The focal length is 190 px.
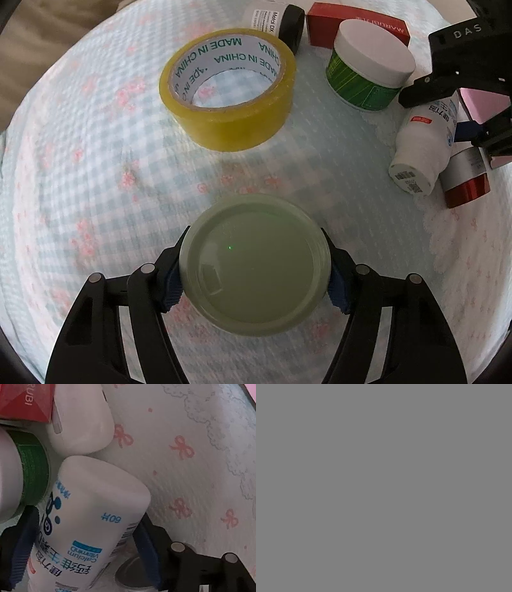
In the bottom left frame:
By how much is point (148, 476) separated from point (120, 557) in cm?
6.3

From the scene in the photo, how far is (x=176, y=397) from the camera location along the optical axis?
11.4 centimetres

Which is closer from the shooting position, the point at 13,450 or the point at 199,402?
the point at 13,450

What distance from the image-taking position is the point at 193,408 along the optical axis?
115mm

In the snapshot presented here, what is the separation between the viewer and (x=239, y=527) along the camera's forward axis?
129 mm

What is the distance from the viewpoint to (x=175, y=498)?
0.128 m

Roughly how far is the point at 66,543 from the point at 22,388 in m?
0.086

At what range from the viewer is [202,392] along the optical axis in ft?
0.368

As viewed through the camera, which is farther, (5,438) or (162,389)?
(162,389)

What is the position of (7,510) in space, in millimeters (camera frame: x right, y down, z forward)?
(-66, 15, 92)

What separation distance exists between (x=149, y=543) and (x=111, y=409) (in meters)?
0.085

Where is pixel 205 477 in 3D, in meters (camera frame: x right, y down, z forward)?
(0.053, -0.005, 0.124)

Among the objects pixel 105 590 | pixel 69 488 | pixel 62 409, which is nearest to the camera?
pixel 69 488

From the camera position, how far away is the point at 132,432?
121 millimetres

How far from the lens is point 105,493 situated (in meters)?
0.085

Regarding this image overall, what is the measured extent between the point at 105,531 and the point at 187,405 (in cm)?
9.2

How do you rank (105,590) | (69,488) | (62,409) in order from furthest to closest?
(105,590)
(62,409)
(69,488)

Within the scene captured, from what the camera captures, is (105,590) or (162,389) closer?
(162,389)

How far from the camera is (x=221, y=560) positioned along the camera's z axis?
82mm

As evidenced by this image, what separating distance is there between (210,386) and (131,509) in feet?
0.320

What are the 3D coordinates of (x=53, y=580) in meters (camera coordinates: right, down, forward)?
(-0.040, 0.056, 0.098)

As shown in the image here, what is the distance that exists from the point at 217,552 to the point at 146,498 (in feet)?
0.287

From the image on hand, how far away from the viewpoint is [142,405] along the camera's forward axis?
0.117 m
